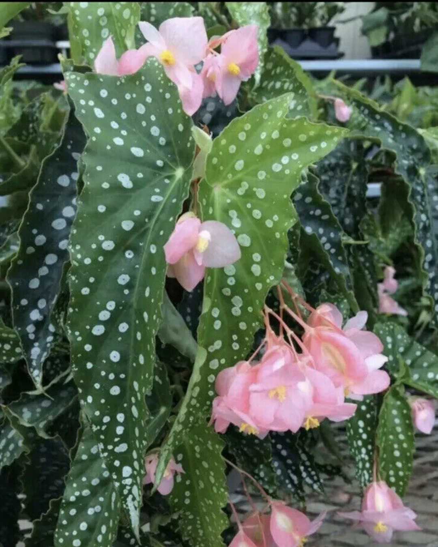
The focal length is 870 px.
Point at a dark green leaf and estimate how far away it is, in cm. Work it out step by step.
Pixel: (396, 440)
Edges: (395, 385), (399, 495)
Size in pixels = √((399 - 395)² + (495 - 385)²) = 110 px
True size ≈ 5.9 cm
Depth = focal length · true size / size in pixels = 870 · 5.9 / 110 = 46.7 cm
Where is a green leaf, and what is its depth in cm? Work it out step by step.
Pixel: (122, 255)
Edges: (112, 518), (151, 58)
Size in pixels = √((151 - 112)² + (518 - 58)²) = 462 px
True size ≈ 18.7 cm
Depth = focal length · true size / size in pixels = 870 · 18.7 / 462 = 35.2 cm
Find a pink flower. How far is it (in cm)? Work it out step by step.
Pixel: (179, 54)
Edges: (168, 19), (195, 111)
Size in pixels = √((195 - 168)² + (111 - 19)²) = 96 px
True size ≈ 4.2 cm
Depth = focal length · true size / size in pixels = 870 · 4.2 / 96 = 38.1 cm
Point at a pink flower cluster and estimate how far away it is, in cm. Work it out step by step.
Pixel: (301, 376)
Edges: (211, 417), (378, 341)
Size in pixels = √((378 - 211)² + (417 - 341)²) = 183 px
True size ≈ 7.7 cm
Depth = focal length · true size / size in pixels = 870 · 7.7 / 183 = 36.6 cm
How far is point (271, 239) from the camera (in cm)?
35.2
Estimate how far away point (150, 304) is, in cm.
34.7
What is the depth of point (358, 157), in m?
0.536
